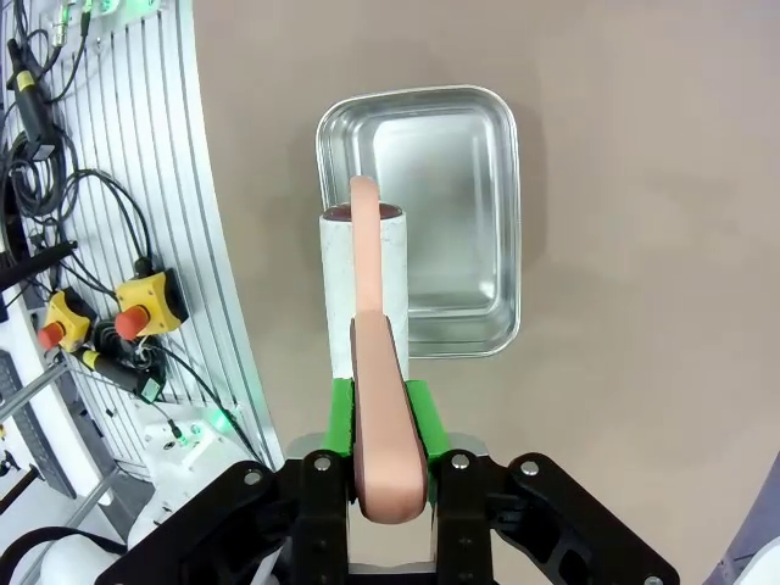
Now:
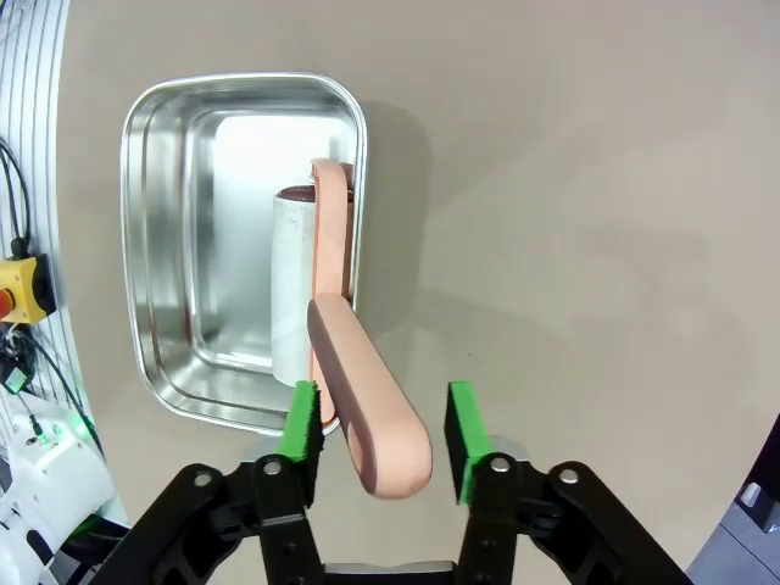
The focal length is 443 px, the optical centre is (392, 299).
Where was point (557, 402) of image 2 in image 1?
[660, 311]
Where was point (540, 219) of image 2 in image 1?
[629, 171]
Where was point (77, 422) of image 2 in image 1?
[216, 418]
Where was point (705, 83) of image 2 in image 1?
[728, 51]
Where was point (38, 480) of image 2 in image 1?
[183, 478]
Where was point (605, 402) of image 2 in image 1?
[694, 307]
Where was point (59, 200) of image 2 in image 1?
[221, 209]
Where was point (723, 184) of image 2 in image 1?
[754, 126]
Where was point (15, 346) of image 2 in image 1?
[146, 359]
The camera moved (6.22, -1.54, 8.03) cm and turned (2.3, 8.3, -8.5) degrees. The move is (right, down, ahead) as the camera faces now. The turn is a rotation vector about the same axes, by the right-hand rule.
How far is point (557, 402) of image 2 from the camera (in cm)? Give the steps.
Same point in image 1: (660, 311)
Lens distortion: too large to triangulate
Depth by eye ≈ 27.3 cm
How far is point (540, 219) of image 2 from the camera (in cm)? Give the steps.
Same point in image 1: (629, 171)
Lens distortion: too large to triangulate
Depth by eye ≈ 23.7 cm
